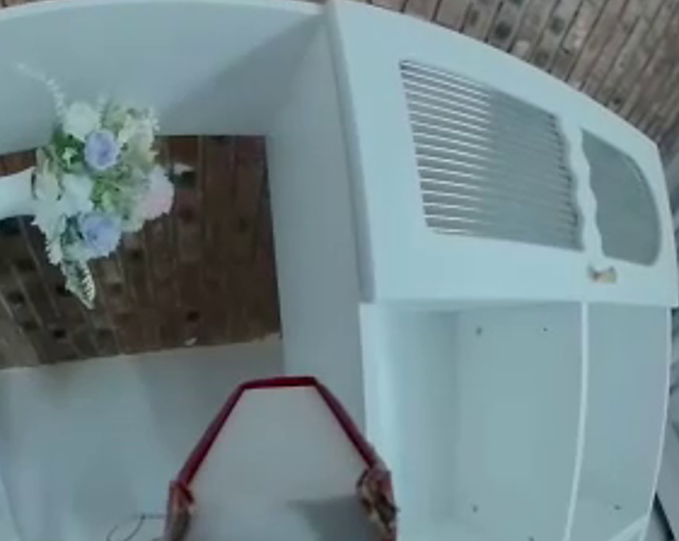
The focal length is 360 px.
Depth-wise, of the spot at (436, 332) and the spot at (15, 370), the nearer is the spot at (436, 332).
Depth-wise, of the spot at (64, 356) and the spot at (47, 150), the nearer is the spot at (47, 150).
Depth-wise, of the spot at (390, 240) and the spot at (114, 109), the nearer is the spot at (390, 240).
In the real scene, the spot at (436, 332) and the spot at (64, 356) are separated by 95 cm, point to point.
The camera depth at the spot at (414, 134) is 36 cm.
